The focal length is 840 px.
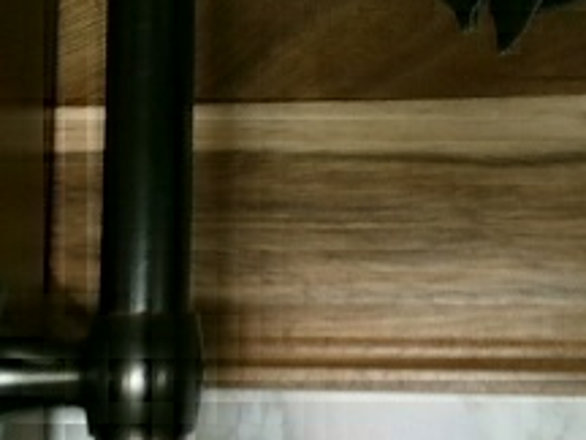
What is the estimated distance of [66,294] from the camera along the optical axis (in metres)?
0.276

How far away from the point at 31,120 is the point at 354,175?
0.102m

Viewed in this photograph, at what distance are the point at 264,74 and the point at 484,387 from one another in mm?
122

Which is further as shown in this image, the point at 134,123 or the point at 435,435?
the point at 435,435

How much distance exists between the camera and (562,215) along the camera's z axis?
0.259m

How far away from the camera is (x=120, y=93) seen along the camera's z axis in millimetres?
210

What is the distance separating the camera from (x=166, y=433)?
0.198 meters

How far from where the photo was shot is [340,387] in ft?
0.867

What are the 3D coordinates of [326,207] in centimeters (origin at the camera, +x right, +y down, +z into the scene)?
(1.1, -0.4, 26.9)

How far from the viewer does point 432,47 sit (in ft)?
0.883

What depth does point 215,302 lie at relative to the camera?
272 mm

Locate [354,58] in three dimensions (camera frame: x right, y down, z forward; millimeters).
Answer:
(20, -53, 272)

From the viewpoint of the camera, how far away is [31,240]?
0.263 meters

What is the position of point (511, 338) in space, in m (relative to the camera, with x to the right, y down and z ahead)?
(0.067, 0.036, 0.258)

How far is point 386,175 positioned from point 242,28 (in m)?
0.069

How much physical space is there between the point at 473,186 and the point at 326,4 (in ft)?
0.254

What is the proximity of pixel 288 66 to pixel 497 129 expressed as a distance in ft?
0.233

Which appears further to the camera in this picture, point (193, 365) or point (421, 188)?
point (421, 188)

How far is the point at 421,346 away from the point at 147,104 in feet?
0.377

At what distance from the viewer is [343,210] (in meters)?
0.268

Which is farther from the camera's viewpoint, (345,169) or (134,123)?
(345,169)
